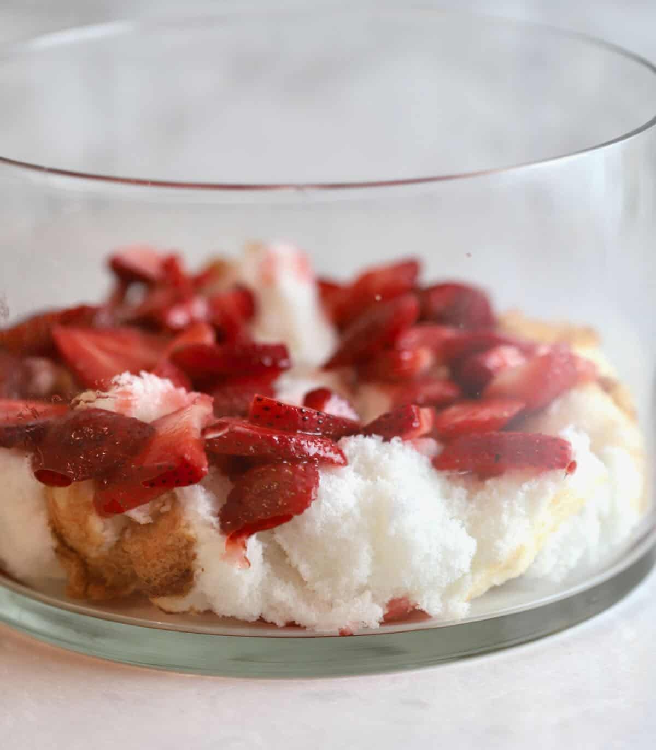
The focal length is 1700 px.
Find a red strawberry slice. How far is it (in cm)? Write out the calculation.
Position in the image: (505, 453)
Endpoints: (433, 459), (571, 452)
Span in pixels = sqrt((571 - 433)**2 + (459 - 452)**2) = 138 px
Actual span ~ 3.2 cm
Depth = focal length * actual span / span in pixels = 1700 * 3.2 / 138 = 39.4 cm
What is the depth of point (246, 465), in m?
0.386
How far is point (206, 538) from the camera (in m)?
0.379
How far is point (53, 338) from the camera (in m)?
0.445
